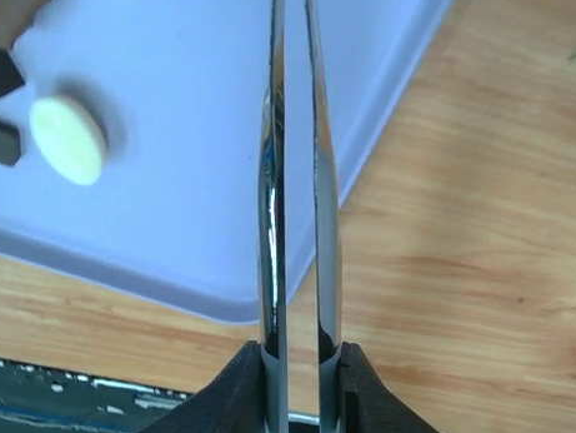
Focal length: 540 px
Fingertips to the tray at pixel (178, 173): how far?
roughly 13.9cm
